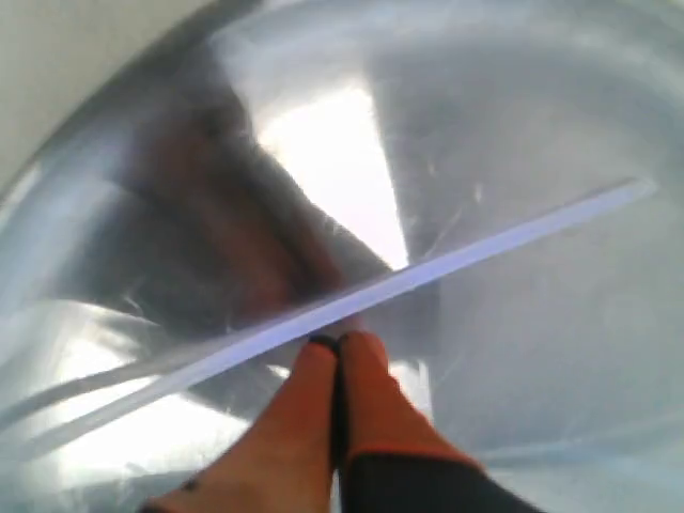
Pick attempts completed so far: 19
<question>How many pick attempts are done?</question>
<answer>19 attempts</answer>
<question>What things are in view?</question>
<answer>metal dish, pale purple stick, gripper tips</answer>
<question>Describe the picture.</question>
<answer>A thin pale purple stick lies across a shiny metal dish, with orange and black gripper tips at the bottom.</answer>
<question>What distance separates the plate at (534, 107) from the thin flexible stick at (513, 238), in cm? Just the number.</question>
<answer>3.4</answer>
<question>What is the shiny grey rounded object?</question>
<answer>a metal dish</answer>
